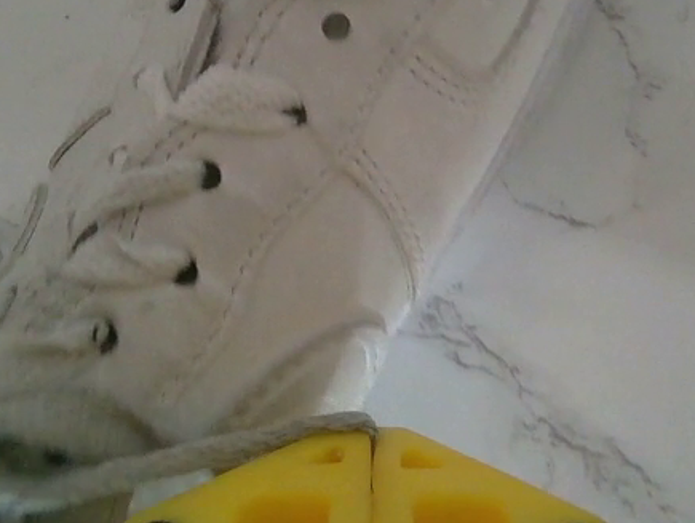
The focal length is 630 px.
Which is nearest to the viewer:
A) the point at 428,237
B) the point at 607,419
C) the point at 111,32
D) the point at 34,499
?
the point at 34,499

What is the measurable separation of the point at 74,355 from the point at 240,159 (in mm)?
32

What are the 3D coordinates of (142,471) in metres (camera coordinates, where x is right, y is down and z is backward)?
(-0.025, 0.026, -0.080)

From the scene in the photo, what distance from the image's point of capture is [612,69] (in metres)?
0.134

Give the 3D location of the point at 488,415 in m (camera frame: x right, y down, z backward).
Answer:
(0.035, 0.038, -0.156)

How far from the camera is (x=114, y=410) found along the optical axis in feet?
0.264

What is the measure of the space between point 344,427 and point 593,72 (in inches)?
3.81

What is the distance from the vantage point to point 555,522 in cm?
6.6

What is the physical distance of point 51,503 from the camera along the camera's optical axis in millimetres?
80

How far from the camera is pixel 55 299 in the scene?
0.081 meters

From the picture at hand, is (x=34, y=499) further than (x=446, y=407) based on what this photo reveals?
No

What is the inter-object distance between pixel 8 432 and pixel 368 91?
6.2 centimetres

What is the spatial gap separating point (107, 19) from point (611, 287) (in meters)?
0.155

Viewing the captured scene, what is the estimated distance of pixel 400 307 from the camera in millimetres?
104

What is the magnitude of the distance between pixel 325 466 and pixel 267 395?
15mm

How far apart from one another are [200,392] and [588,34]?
0.111 m

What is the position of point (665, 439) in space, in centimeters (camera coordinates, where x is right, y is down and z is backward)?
(7.2, 4.0, -14.2)

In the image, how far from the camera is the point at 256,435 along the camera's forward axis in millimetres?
84

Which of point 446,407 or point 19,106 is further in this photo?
point 19,106

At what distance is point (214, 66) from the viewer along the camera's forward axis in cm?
8.2

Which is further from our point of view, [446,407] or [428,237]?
[446,407]

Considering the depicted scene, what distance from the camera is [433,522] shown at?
0.244 ft

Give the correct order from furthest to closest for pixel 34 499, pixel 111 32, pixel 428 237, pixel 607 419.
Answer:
pixel 111 32, pixel 607 419, pixel 428 237, pixel 34 499
